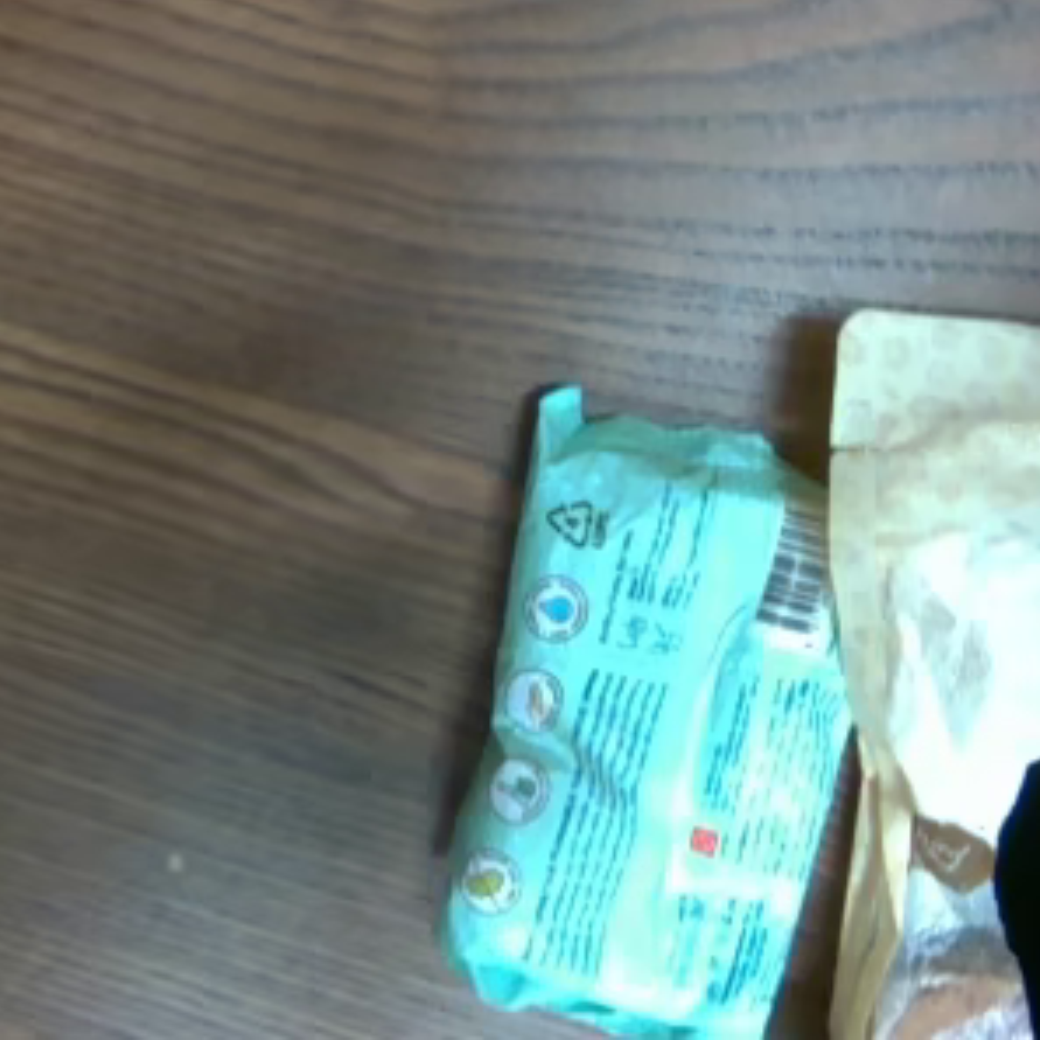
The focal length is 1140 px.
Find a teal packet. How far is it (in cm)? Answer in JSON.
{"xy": [649, 800], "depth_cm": 22.6}
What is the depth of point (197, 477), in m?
0.26
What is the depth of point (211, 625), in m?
0.26
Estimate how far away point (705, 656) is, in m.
0.23
